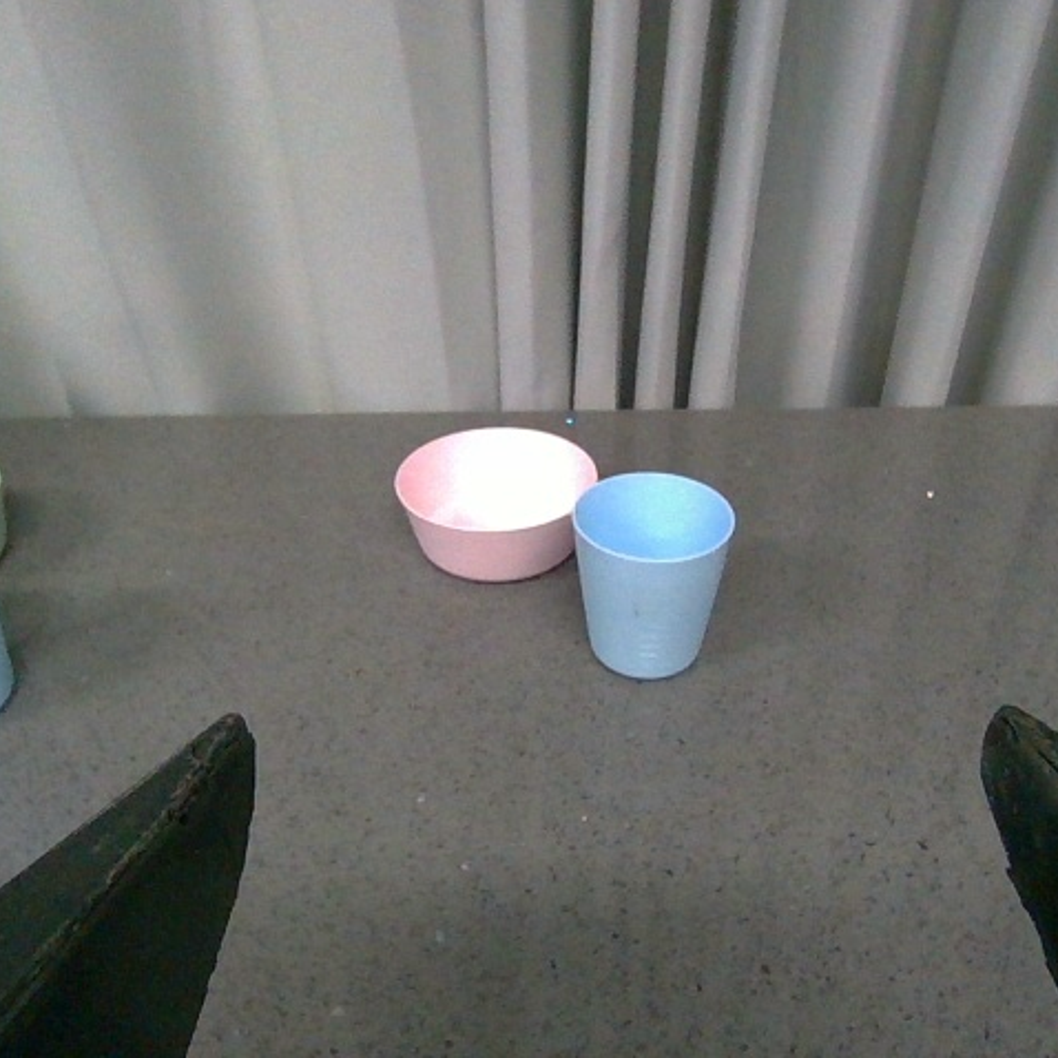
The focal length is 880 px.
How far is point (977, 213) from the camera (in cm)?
60.9
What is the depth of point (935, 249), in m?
0.64
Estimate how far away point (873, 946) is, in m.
0.32
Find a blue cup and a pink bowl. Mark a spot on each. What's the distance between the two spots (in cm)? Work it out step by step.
Blue cup: at (654, 527), depth ≈ 45.9 cm
Pink bowl: at (490, 494), depth ≈ 58.1 cm
Difference across the image ≈ 9.5 cm
Depth difference = 58.1 - 45.9 = 12.2 cm
Distance = √(difference across the image² + depth difference²) = √(9.5² + 12.2²) = 15.5 cm
